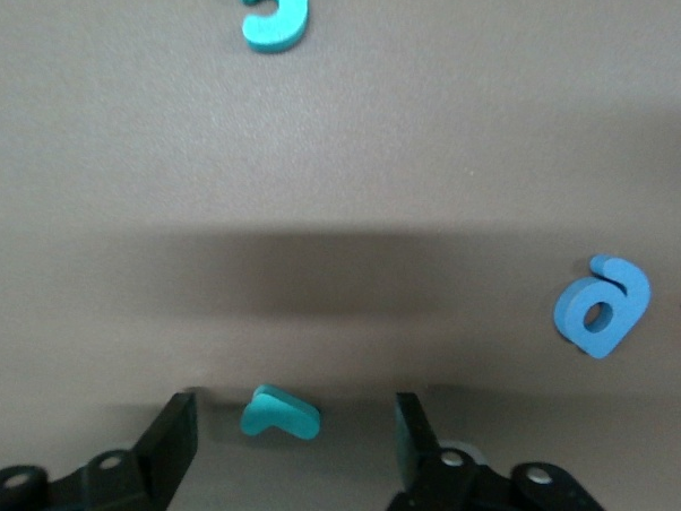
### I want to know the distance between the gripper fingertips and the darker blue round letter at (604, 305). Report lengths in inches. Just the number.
4.6

